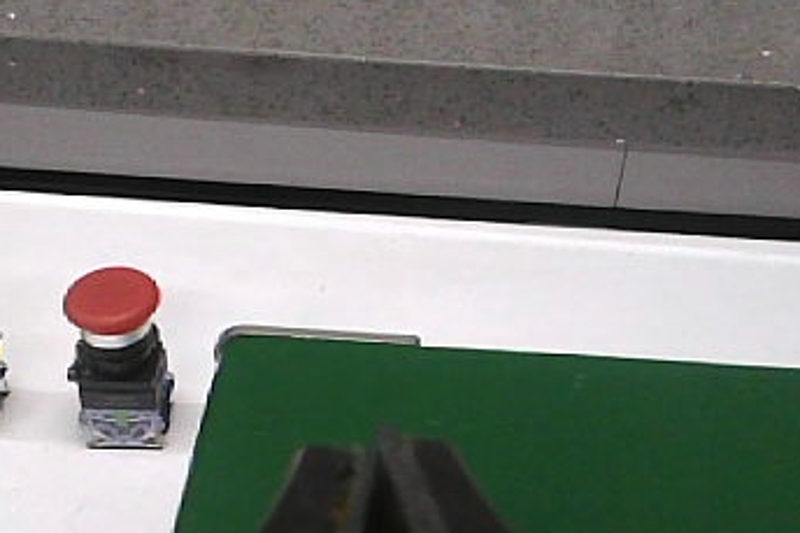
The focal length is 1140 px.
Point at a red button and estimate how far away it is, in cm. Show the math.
Location: (110, 301)
Opposite edges: (63, 301), (159, 301)
Size in pixels = 159 - 63 = 96 px
Actual size ~ 3.8 cm
Depth = focal length * actual size / size in pixels = 1140 * 3.8 / 96 = 45.1 cm
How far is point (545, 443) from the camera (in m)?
0.409
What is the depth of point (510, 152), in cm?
61.4
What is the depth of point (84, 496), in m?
0.477
